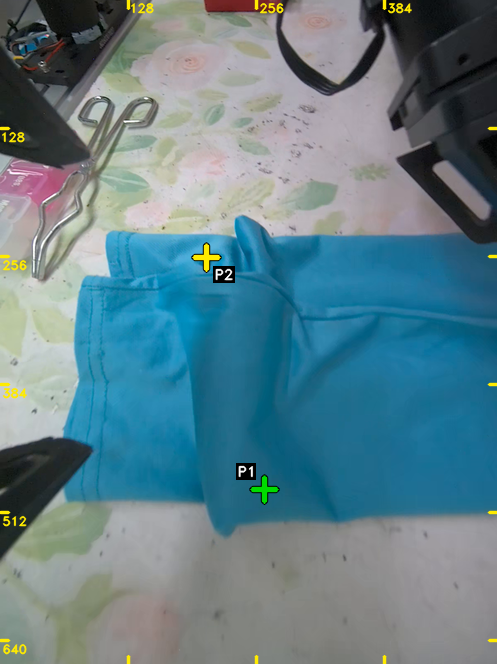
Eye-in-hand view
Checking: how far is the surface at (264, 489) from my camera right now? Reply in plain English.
About 16.5 centimeters from the camera.
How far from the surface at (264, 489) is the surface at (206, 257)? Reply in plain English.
~15.2 centimeters
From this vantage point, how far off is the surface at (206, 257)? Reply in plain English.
The surface at (206, 257) sits about 20.4 centimeters away.
